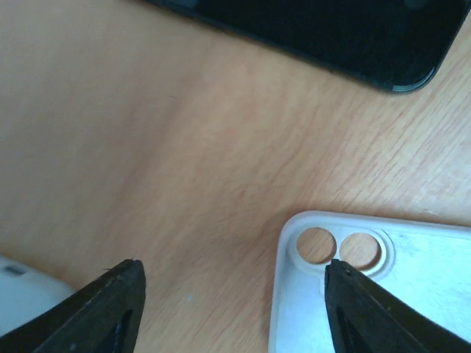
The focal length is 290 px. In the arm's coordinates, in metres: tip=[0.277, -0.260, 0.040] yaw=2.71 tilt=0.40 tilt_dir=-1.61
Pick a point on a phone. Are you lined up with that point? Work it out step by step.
Phone: pixel (391, 44)
Spot straight below the gripper: (247, 244)
Error right in the image ≈ 0.053 m
Error up in the image ≈ 0.082 m
Image right, in the arm's axes = (cos(yaw), sin(yaw)) = (cos(2.71), sin(2.71)) = (-0.908, 0.418)
Image up, in the arm's axes = (-sin(yaw), cos(yaw)) = (-0.418, -0.908)
Move = error right × image right + error up × image up = 0.053 × (-0.908, 0.418) + 0.082 × (-0.418, -0.908) = (-0.082, -0.052) m
Goal = tip + move = (0.277, -0.260) + (-0.082, -0.052) = (0.195, -0.312) m
Length of the move = √((-0.082)² + (-0.052)²) = 0.097 m
Lined up (within 0.02 m)? 0.097 ≥ 0.02, so no
